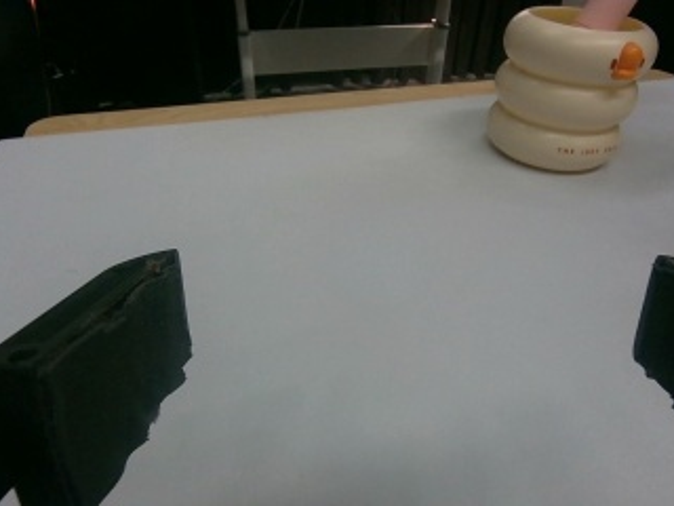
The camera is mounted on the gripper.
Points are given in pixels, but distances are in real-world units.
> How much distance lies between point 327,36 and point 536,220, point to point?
Looks like 62.3 in.
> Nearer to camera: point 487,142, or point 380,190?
Should be point 380,190.
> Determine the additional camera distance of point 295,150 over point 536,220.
Roughly 2.8 in farther from the camera.
